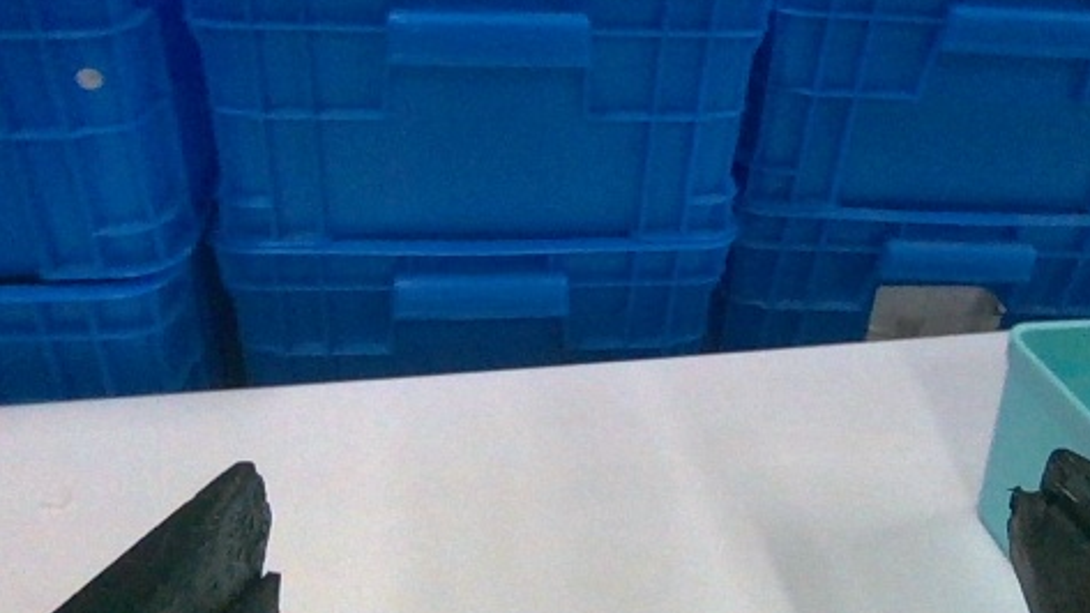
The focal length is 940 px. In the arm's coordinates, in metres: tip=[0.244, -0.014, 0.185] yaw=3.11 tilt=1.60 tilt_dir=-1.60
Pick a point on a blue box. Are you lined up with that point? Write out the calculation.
Blue box: pixel (501, 97)
Where the gripper would land, going straight down: below the image
Gap right in the image ≈ -0.042 m
Gap up in the image ≈ 0.408 m
Image right, in the arm's axes = (cos(yaw), sin(yaw)) = (cos(3.11), sin(3.11)) = (-1.000, 0.032)
Image up, in the arm's axes = (-sin(yaw), cos(yaw)) = (-0.032, -1.000)
Move = gap right * image right + gap up * image up = -0.042 * (-1.000, 0.032) + 0.408 * (-0.032, -1.000) = (0.029, -0.409) m
New position = tip + move = (0.244, -0.014) + (0.029, -0.409) = (0.273, -0.423) m
Length of the move = sqrt(0.029^2 + (-0.409)^2) = 0.410 m
Lined up (within 0.02 m)? 0.410 >= 0.02, so no
